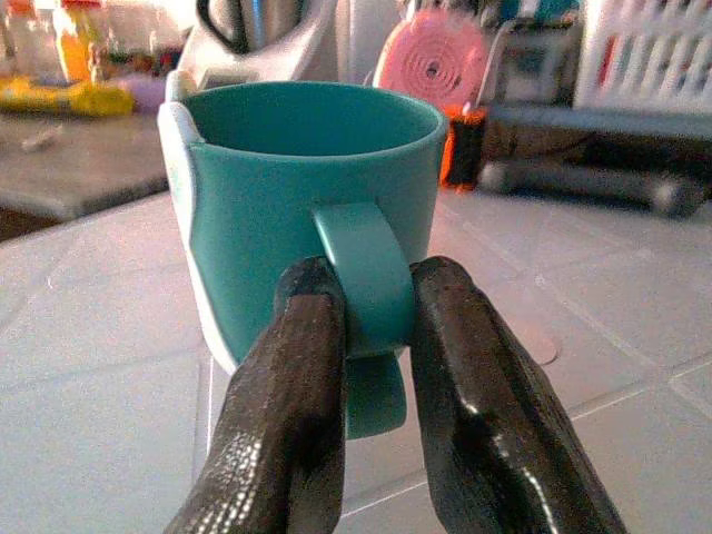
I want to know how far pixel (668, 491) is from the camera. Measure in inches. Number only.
5.9

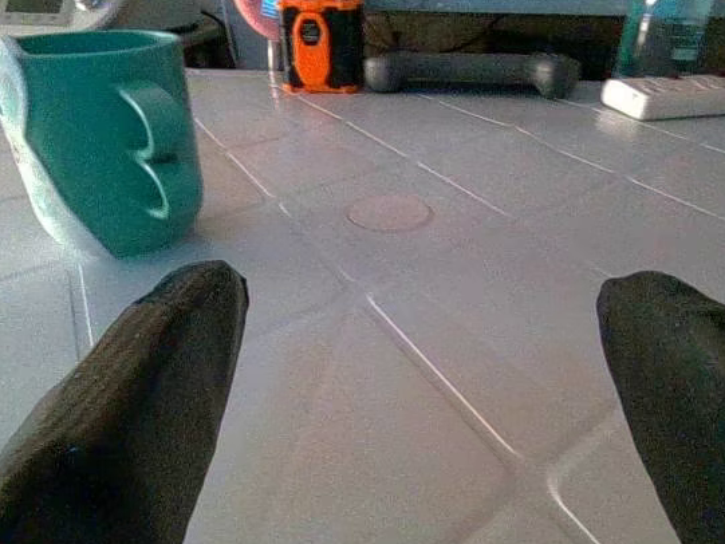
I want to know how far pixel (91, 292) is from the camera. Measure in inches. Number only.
9.0

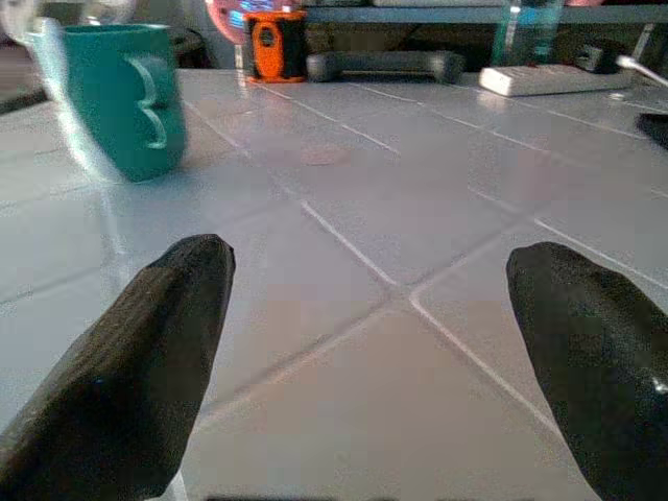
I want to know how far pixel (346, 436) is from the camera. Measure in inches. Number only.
4.7

